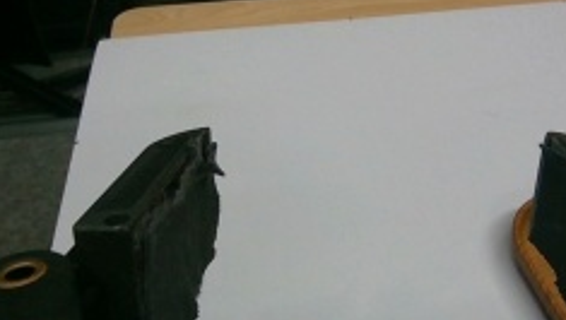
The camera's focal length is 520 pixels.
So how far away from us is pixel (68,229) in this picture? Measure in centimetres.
The camera is 26.8 centimetres from pixel (68,229).
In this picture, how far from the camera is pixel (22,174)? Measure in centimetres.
Pixel (22,174) sits about 121.6 centimetres away.
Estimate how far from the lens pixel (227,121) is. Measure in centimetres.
Looks like 32.8 centimetres.
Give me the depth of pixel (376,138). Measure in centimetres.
That's 31.1 centimetres.
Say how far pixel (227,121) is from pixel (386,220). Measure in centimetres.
Around 12.2 centimetres, point to point.
